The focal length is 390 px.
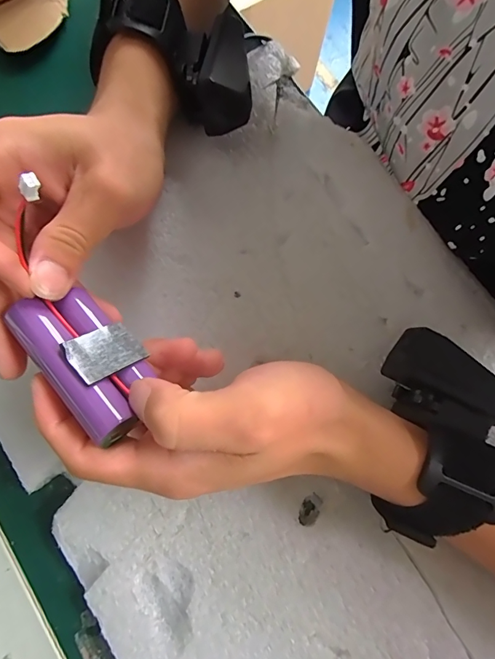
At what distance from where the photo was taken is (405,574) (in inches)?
7.67

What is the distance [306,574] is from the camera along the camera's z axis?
0.638 feet

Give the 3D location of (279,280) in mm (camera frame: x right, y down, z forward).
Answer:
(19, -29, 240)

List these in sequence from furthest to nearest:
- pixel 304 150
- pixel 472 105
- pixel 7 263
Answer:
pixel 304 150
pixel 472 105
pixel 7 263

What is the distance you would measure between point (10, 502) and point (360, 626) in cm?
19.1

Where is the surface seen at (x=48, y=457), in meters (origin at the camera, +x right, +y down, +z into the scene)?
(-0.104, 0.067, 0.200)

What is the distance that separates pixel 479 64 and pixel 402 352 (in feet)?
0.49

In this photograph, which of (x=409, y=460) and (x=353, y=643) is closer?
(x=409, y=460)

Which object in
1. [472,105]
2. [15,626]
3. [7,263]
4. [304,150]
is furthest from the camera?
[304,150]

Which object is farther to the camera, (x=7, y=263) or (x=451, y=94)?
(x=451, y=94)

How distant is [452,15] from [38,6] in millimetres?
268

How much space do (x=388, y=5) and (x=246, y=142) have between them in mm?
99

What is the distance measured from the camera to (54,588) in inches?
7.50

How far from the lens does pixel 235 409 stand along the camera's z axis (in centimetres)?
12.8

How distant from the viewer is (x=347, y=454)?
6.28 inches

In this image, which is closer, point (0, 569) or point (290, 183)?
point (0, 569)

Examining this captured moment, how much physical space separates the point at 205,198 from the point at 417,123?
5.05 inches

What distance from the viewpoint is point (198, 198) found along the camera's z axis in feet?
0.81

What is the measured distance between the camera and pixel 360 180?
0.26 meters

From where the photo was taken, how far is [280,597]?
19.0 centimetres

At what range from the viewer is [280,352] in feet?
0.74

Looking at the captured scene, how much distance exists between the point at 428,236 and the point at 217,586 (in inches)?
9.28

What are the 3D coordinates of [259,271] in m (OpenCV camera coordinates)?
(0.007, -0.035, 0.240)
